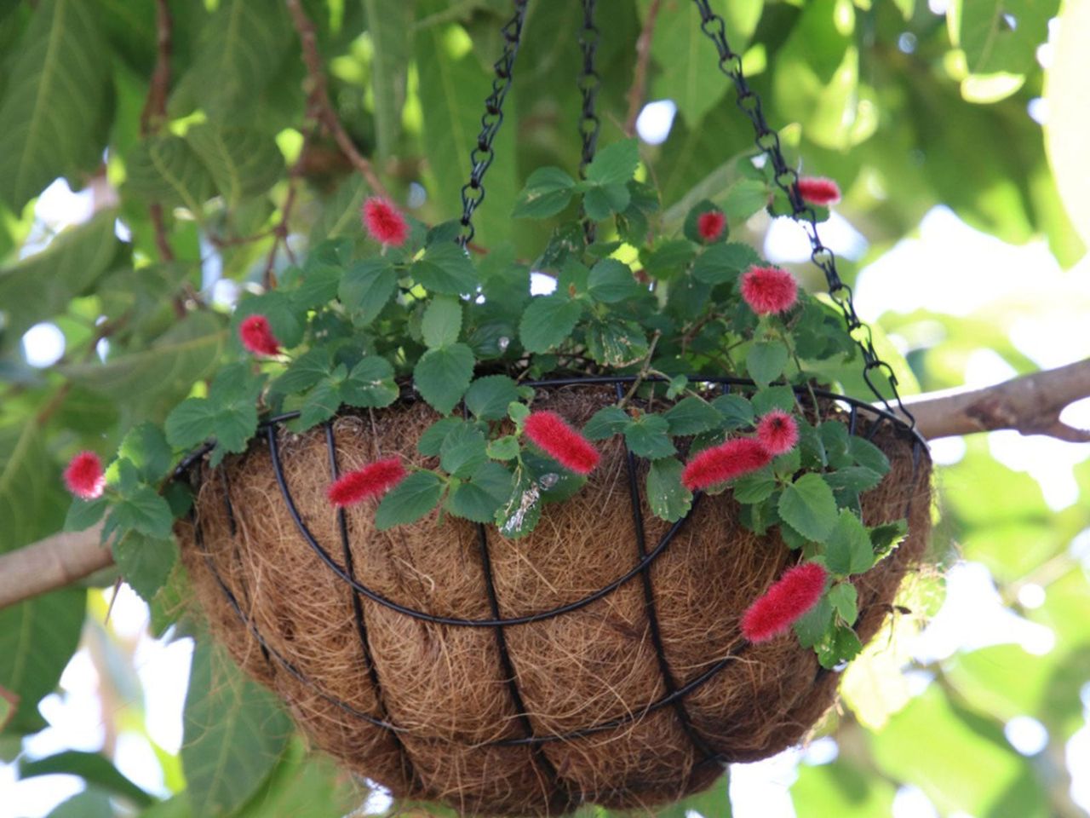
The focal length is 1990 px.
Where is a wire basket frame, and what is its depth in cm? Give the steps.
Pixel: (541, 615)
Endpoints: (236, 610), (906, 511)
Apparent span = √((906 - 236)² + (610 - 511)²) = 677 px
True span ≈ 29.6 cm
Depth = focal length · true span / apparent span = 1990 · 29.6 / 677 = 87.0 cm
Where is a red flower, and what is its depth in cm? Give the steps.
Pixel: (785, 602)
Endpoints: (746, 637), (823, 567)
Apparent span = √((823 - 746)² + (637 - 567)²) = 104 px
True span ≈ 4.1 cm
Depth = focal length · true span / apparent span = 1990 · 4.1 / 104 = 78.5 cm
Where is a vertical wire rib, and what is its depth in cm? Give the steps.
Pixel: (653, 612)
Endpoints: (617, 386), (705, 759)
Apparent span = √((705 - 617)² + (759 - 386)²) = 383 px
True span ≈ 16.5 cm
Depth = focal length · true span / apparent span = 1990 · 16.5 / 383 = 85.7 cm
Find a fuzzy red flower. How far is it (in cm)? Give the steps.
Pixel: (725, 463)
Endpoints: (681, 478), (764, 448)
Apparent span = √((764 - 681)² + (478 - 448)²) = 88 px
True span ≈ 3.5 cm
Depth = focal length · true span / apparent span = 1990 · 3.5 / 88 = 79.1 cm
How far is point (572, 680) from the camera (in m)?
0.857
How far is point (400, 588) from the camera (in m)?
0.859
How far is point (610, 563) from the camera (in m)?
0.843
